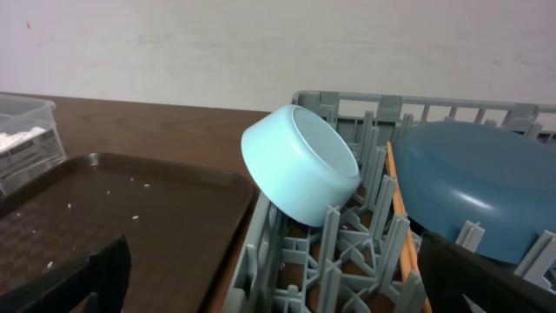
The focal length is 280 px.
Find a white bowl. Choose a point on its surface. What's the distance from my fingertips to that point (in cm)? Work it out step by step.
Where the fingertips would meet: pixel (274, 258), depth ≈ 9.5 cm
White bowl: pixel (298, 156), depth ≈ 21.9 cm
Ahead = object depth - fingertip depth = 21.9 - 9.5 = 12.4 cm
Right of the fingertips ≈ 1.8 cm
Down from the fingertips ≈ -3.3 cm
Distance = sqrt(ahead^2 + right^2 + down^2) = sqrt(12.4^2 + 1.8^2 + (-3.3)^2) = 13.0 cm
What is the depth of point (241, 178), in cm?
40.3
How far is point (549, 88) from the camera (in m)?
0.52
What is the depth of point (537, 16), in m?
0.47
